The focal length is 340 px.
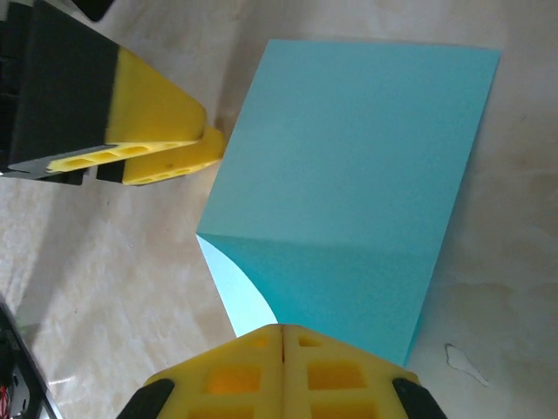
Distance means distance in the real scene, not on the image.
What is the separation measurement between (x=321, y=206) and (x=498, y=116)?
73 mm

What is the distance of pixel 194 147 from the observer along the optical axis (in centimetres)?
19.7

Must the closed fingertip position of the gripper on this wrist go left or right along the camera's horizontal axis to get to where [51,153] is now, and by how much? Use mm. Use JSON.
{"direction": "left", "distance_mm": 80}

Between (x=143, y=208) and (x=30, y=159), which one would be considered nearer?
(x=30, y=159)

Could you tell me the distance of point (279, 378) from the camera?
2.54 inches

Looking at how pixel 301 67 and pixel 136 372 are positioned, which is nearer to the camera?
pixel 301 67

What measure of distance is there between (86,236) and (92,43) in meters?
0.240

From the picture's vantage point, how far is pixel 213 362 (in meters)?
0.071

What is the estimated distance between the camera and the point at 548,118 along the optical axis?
11.3cm

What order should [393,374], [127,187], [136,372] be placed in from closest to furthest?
[393,374] → [136,372] → [127,187]

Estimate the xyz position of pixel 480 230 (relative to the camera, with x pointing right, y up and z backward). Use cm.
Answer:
(7.2, -0.6, -12.2)

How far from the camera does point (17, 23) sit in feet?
0.396

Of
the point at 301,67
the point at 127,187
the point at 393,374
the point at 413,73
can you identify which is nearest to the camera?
the point at 393,374

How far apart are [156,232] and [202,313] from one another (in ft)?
0.242

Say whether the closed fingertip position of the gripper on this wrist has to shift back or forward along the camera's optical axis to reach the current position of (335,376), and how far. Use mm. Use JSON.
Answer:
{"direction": "back", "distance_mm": 21}

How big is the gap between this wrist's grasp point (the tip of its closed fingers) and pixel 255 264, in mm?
57

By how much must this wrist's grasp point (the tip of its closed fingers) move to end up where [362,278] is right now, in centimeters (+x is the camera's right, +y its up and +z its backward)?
(3.2, 1.0, -4.0)

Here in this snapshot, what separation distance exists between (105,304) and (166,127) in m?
0.208

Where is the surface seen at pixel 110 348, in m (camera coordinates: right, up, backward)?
(-0.132, -0.106, -0.267)

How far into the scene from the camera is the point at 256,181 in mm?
160

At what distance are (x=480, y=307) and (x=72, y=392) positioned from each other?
0.332 meters

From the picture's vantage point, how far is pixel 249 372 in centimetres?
7.1

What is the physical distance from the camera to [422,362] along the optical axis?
0.421 feet

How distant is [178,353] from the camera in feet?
0.706

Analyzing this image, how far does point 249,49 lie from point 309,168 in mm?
101

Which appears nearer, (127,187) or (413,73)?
(413,73)

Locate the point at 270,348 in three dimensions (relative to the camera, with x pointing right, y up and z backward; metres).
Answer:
(-0.002, -0.030, -0.076)
